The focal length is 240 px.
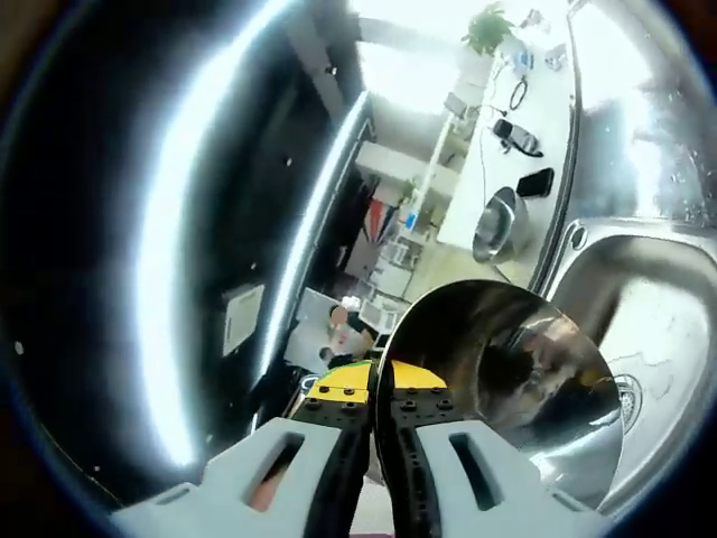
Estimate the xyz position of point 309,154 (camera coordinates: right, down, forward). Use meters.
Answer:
(-0.898, -1.644, 3.450)

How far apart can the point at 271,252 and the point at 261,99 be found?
2.22 metres

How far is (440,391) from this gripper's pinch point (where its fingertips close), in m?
0.06

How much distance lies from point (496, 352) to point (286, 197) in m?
3.52

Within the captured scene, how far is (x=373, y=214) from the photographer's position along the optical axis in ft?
18.18

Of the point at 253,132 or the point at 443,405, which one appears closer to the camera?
the point at 443,405

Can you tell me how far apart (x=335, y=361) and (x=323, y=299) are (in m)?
1.43

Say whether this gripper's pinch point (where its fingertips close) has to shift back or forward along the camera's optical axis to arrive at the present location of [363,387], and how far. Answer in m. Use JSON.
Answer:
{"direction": "back", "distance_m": 0.040}

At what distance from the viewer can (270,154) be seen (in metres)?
2.58

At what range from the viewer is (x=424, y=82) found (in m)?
3.38

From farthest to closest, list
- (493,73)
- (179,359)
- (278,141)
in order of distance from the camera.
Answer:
(278,141) → (179,359) → (493,73)

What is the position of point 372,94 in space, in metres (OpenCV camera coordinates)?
(0.135, -3.612, 4.379)

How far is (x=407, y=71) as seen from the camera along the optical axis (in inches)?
128.38

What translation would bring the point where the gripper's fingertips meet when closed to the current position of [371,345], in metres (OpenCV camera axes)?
(0.070, 1.136, 2.940)

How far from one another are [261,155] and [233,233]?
3.228 ft

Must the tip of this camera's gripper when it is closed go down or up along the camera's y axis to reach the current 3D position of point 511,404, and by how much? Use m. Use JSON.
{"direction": "down", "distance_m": 0.068}

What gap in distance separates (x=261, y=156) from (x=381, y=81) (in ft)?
10.25

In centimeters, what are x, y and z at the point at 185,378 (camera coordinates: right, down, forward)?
(-219.3, 145.9, 197.0)

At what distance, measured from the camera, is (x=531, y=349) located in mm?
158

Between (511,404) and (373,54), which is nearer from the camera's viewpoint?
(511,404)

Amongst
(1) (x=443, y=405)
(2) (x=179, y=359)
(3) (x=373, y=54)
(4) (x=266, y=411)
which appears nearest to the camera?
(1) (x=443, y=405)

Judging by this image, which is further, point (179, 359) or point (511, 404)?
point (179, 359)

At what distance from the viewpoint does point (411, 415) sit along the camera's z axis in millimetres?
63

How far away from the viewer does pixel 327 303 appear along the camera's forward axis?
4.42m

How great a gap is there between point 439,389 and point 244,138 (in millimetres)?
2709

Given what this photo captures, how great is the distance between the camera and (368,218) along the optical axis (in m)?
5.54

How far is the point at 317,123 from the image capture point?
3.29 metres
